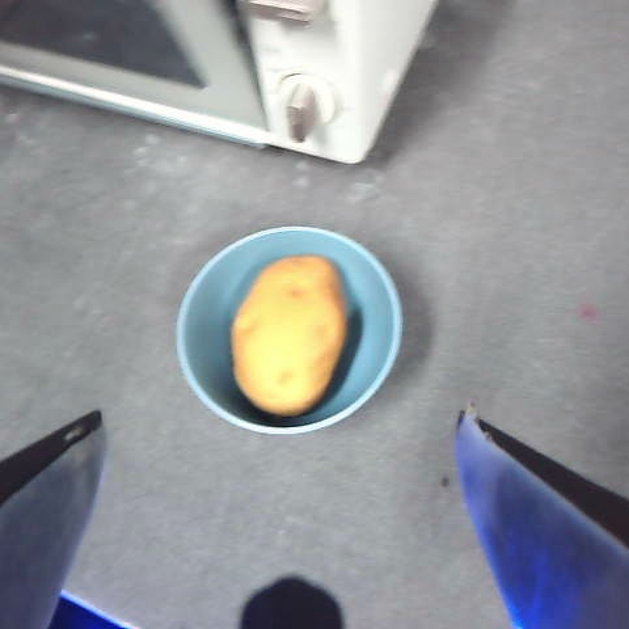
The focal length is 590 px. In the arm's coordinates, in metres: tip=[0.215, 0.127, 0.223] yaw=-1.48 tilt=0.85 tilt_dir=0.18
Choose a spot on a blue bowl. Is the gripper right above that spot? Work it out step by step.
Blue bowl: pixel (203, 343)
Spot straight below the gripper: (317, 540)
Gap right in the picture: about -0.062 m
Gap up in the picture: about 0.101 m
Picture right, in the arm's axes = (cos(yaw), sin(yaw)) = (cos(-1.48), sin(-1.48)) = (0.091, -0.996)
Picture up, in the arm's axes = (-sin(yaw), cos(yaw)) = (0.996, 0.091)
Move = gap right * picture right + gap up * picture up = -0.062 * (0.091, -0.996) + 0.101 * (0.996, 0.091) = (0.095, 0.071) m
New position = tip + move = (0.215, 0.127) + (0.095, 0.071) = (0.310, 0.198) m
Distance to move = sqrt(0.095^2 + 0.071^2) = 0.119 m
Lined up (within 0.02 m)? 0.119 >= 0.02, so no
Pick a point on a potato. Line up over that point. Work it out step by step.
Potato: pixel (288, 332)
Spot straight below the gripper: (317, 540)
Gap right in the picture: about -0.011 m
Gap up in the picture: about 0.098 m
Picture right, in the arm's axes = (cos(yaw), sin(yaw)) = (cos(-1.48), sin(-1.48)) = (0.091, -0.996)
Picture up, in the arm's axes = (-sin(yaw), cos(yaw)) = (0.996, 0.091)
Move = gap right * picture right + gap up * picture up = -0.011 * (0.091, -0.996) + 0.098 * (0.996, 0.091) = (0.097, 0.020) m
New position = tip + move = (0.215, 0.127) + (0.097, 0.020) = (0.312, 0.147) m
Distance to move = sqrt(0.097^2 + 0.020^2) = 0.099 m
Lined up before moving (within 0.02 m)? 0.099 >= 0.02, so no
